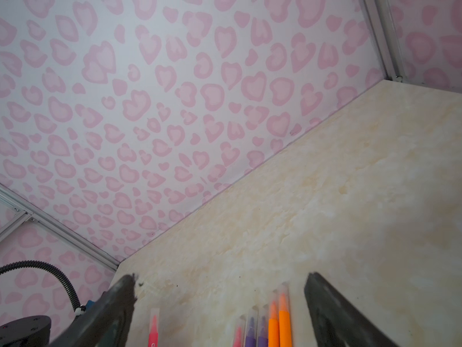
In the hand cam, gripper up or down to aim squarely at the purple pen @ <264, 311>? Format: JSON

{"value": "down"}

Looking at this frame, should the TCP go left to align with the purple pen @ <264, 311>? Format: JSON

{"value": false}

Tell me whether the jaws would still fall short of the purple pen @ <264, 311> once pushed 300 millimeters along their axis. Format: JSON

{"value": false}

